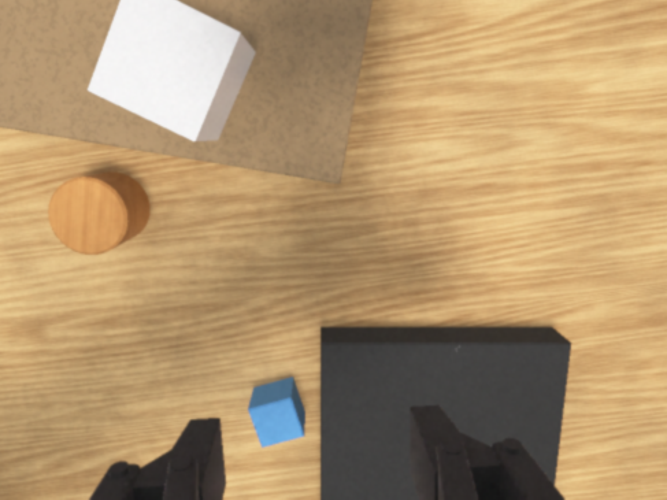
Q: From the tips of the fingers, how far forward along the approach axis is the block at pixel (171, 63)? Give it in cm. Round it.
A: Around 5 cm.
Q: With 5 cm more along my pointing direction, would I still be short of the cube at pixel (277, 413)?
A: Yes.
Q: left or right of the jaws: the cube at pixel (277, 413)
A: Left.
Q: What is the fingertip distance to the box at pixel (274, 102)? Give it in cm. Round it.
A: Around 14 cm.
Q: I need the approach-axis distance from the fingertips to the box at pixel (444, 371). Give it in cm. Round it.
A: Around 9 cm.
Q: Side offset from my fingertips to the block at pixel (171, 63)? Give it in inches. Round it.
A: Left: 2 in.
